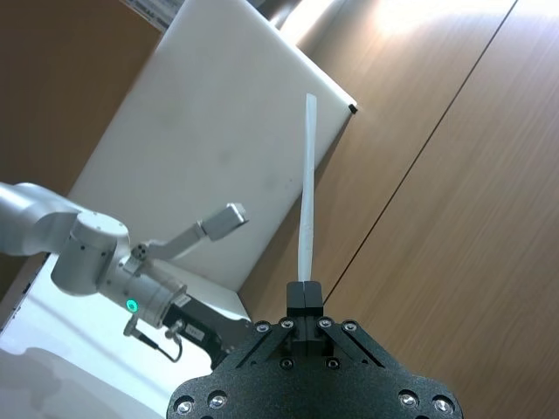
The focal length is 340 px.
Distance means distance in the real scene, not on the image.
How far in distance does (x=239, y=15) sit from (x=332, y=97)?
0.307 metres

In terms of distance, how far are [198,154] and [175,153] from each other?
2.14 inches

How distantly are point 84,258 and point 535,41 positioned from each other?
0.762m

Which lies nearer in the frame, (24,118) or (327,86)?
(24,118)

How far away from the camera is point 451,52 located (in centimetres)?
73.4

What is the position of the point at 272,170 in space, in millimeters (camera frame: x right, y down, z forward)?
(-24, -106, 929)

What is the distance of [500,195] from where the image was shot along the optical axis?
20.40 inches

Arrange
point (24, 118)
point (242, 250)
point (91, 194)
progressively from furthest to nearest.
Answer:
point (242, 250) → point (91, 194) → point (24, 118)

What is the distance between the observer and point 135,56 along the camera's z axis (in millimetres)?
724

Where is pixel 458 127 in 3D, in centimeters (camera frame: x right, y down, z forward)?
(33.1, -15.3, 63.5)

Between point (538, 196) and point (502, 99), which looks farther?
point (502, 99)

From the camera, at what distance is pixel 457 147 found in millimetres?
620

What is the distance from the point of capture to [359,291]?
666 millimetres

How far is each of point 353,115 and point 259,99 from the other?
26.6 centimetres

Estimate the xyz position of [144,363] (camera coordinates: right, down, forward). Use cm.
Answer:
(-20.6, 23.2, 51.3)

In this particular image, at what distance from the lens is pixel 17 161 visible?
699mm

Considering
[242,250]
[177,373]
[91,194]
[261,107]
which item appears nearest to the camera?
[177,373]

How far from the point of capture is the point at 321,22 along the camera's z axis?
4.814 ft

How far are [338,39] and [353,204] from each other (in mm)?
772

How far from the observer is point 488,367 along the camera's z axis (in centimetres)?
43.7

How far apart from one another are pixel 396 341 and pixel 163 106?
69.1cm

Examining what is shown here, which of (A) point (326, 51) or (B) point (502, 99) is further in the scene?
(A) point (326, 51)

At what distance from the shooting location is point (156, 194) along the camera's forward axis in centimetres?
84.4
